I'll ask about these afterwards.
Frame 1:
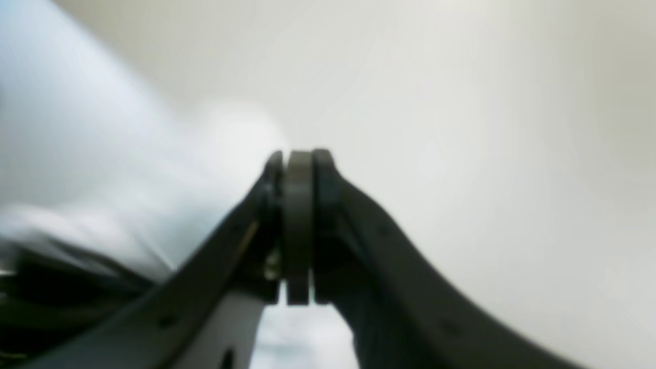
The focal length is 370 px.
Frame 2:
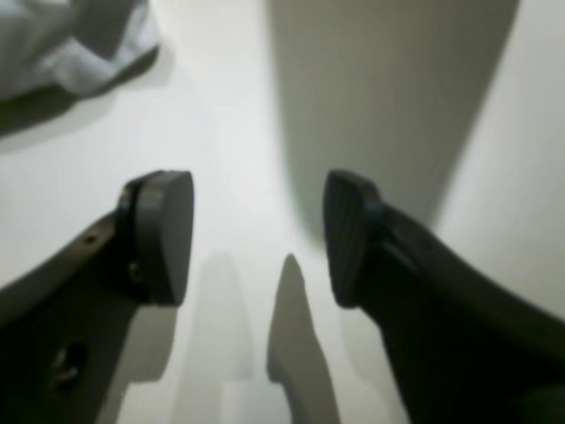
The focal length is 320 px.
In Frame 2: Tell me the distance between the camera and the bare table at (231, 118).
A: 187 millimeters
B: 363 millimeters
A: 187 millimeters
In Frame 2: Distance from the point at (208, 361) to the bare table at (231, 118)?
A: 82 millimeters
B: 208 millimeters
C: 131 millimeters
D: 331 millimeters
C: 131 millimeters
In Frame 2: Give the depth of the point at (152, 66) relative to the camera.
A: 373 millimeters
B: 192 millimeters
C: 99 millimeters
B: 192 millimeters
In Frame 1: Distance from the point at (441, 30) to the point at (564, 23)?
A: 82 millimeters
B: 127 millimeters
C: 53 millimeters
A: 82 millimeters
